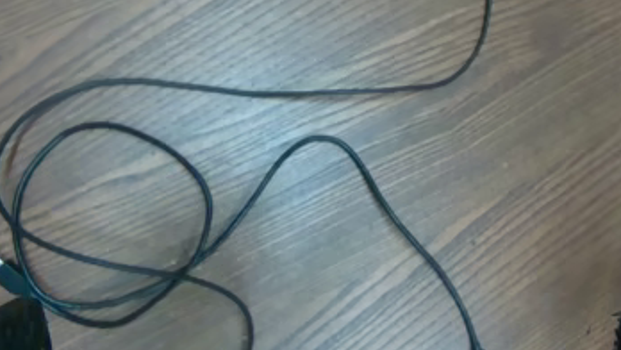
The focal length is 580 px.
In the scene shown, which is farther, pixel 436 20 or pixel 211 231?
pixel 436 20

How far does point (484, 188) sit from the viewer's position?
494 mm

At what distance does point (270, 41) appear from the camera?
476 millimetres

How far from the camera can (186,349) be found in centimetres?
45.9

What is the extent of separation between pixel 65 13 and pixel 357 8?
23.6 centimetres

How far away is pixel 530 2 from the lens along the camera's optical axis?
507 millimetres

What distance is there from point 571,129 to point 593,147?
26 millimetres

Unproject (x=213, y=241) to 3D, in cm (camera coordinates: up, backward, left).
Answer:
(-5.1, -46.5, 7.5)

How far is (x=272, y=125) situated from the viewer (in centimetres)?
47.3

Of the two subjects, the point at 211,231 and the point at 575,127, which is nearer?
the point at 211,231

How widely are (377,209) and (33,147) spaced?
0.895ft

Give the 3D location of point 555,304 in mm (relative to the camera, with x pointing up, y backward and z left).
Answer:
(-111, -499, -212)

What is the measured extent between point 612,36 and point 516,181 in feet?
0.555

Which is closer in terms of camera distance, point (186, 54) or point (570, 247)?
point (186, 54)

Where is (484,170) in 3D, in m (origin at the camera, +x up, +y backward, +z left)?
(0.004, -0.495, -0.150)

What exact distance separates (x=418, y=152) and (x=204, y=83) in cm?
18.6

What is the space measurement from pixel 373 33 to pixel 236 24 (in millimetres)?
116

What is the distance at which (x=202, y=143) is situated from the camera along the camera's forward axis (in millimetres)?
466

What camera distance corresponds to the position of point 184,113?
465mm

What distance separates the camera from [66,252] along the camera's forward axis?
1.475 ft

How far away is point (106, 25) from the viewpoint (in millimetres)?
460
